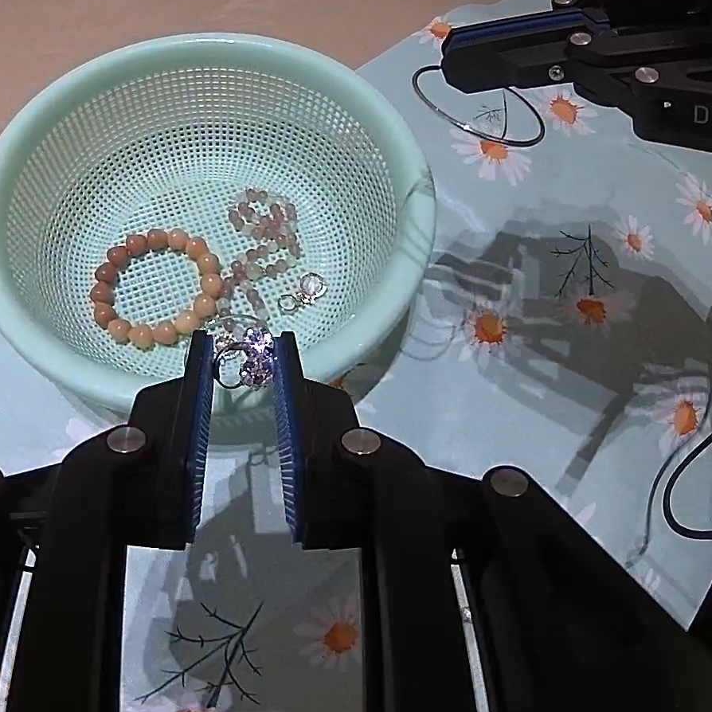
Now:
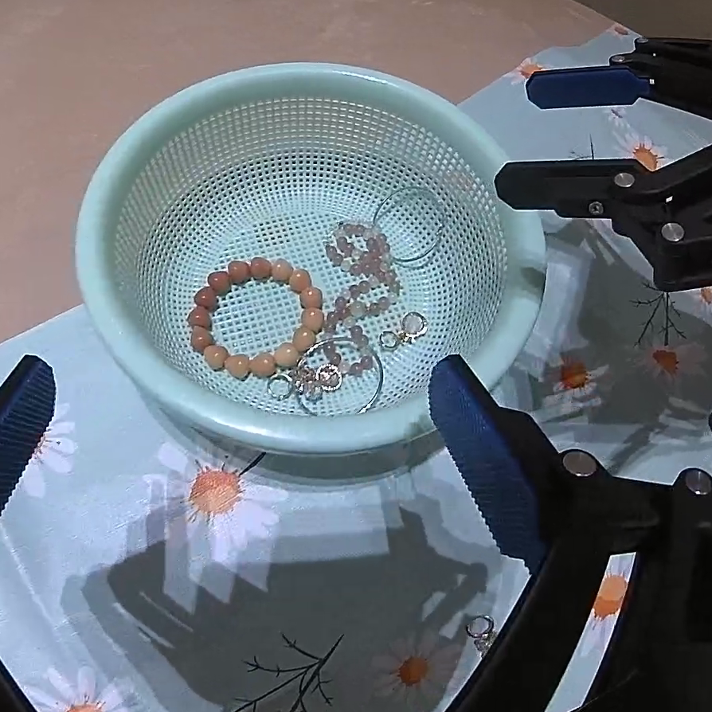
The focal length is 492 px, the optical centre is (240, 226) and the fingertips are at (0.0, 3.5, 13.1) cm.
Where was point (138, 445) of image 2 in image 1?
[49, 422]
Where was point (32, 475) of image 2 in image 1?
out of view
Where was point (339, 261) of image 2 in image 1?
[241, 226]
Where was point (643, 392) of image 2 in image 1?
[572, 342]
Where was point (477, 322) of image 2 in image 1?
[373, 281]
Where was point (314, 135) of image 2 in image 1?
[212, 105]
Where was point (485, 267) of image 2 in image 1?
[382, 225]
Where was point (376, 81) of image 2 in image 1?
[269, 48]
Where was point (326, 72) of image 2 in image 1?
[218, 41]
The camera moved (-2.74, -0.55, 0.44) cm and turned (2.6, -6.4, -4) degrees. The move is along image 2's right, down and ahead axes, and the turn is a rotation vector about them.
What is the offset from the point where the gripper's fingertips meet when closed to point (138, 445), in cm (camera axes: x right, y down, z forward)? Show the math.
Same point in image 1: (49, 422)
Lens distortion: too large to triangulate
Depth by eye ≈ 21.3 cm
Right of the camera ≈ -4.8 cm
Down from the camera ≈ 10.4 cm
Offset = (right, down, depth) - fingertips = (-4.8, 10.4, 21.3) - (0.0, 3.5, 13.1) = (-4.8, 6.9, 8.2) cm
Between the fingers? no
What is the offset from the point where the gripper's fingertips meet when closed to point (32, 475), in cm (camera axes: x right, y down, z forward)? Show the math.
Same point in image 1: out of view, so can't triangulate
Depth by eye ≈ 19.9 cm
Right of the camera ≈ -10.0 cm
Down from the camera ≈ 12.0 cm
Offset = (right, down, depth) - fingertips = (-10.0, 12.0, 19.9) - (0.0, 3.5, 13.1) = (-10.0, 8.5, 6.8) cm
Between the fingers? no
